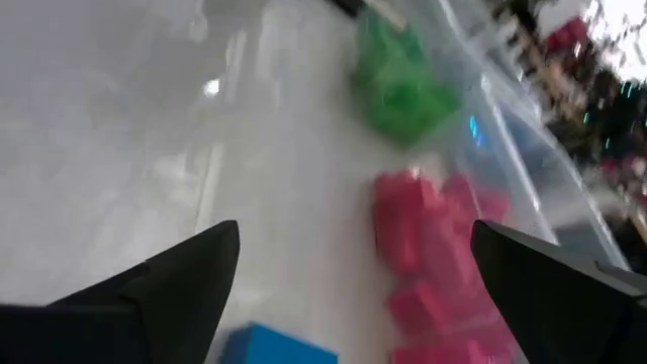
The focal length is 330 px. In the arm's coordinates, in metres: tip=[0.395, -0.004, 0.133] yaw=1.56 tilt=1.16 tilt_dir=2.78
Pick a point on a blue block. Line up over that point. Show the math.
Blue block: pixel (257, 345)
Spot straight below the gripper: (199, 327)
Offset right in the picture ≈ 0.023 m
Offset up in the picture ≈ -0.012 m
Picture right, in the arm's axes = (cos(yaw), sin(yaw)) = (cos(1.56), sin(1.56)) = (0.011, 1.000)
Picture up, in the arm's axes = (-sin(yaw), cos(yaw)) = (-1.000, 0.011)
Move = offset right × picture right + offset up × picture up = 0.023 × (0.011, 1.000) + (-0.012) × (-1.000, 0.011) = (0.012, 0.023) m
Goal = tip + move = (0.395, -0.004) + (0.012, 0.023) = (0.407, 0.019) m
Length of the move = √(0.012² + 0.023²) = 0.026 m
Lined up before the move (within 0.02 m)? 0.026 ≥ 0.02, so no
